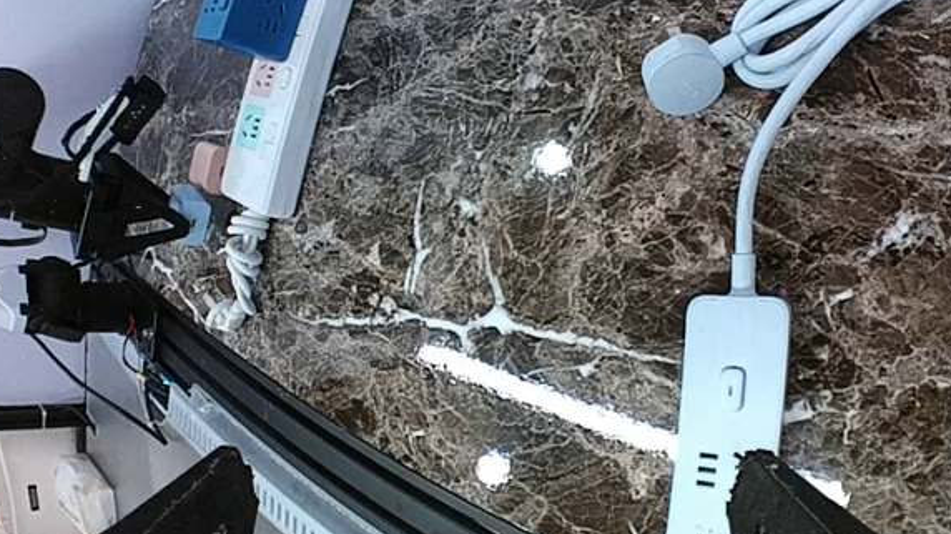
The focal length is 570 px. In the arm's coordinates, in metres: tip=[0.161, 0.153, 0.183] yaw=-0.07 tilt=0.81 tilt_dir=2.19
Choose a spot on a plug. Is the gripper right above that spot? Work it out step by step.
Plug: at (684, 79)
Going straight down, the gripper lands at: (698, 372)
Error right in the picture ≈ -0.001 m
Error up in the picture ≈ 0.125 m
Picture right, in the arm's axes = (cos(yaw), sin(yaw)) = (cos(-0.07), sin(-0.07)) = (0.998, -0.070)
Picture up, in the arm's axes = (-sin(yaw), cos(yaw)) = (0.070, 0.998)
Move = error right × picture right + error up × picture up = -0.001 × (0.998, -0.070) + 0.125 × (0.070, 0.998) = (0.008, 0.125) m
Goal = tip + move = (0.161, 0.153) + (0.008, 0.125) = (0.169, 0.278) m
Length of the move = √(0.008² + 0.125²) = 0.125 m
Lined up (within 0.02 m)? 0.125 ≥ 0.02, so no
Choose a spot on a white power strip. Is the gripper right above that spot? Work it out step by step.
White power strip: at (281, 103)
Going straight down, the gripper lands at: (698, 372)
Error right in the picture ≈ -0.288 m
Error up in the picture ≈ 0.168 m
Picture right, in the arm's axes = (cos(yaw), sin(yaw)) = (cos(-0.07), sin(-0.07)) = (0.998, -0.070)
Picture up, in the arm's axes = (-sin(yaw), cos(yaw)) = (0.070, 0.998)
Move = error right × picture right + error up × picture up = -0.288 × (0.998, -0.070) + 0.168 × (0.070, 0.998) = (-0.276, 0.188) m
Goal = tip + move = (0.161, 0.153) + (-0.276, 0.188) = (-0.115, 0.341) m
Length of the move = √((-0.276)² + 0.188²) = 0.334 m
Lined up (within 0.02 m)? 0.334 ≥ 0.02, so no
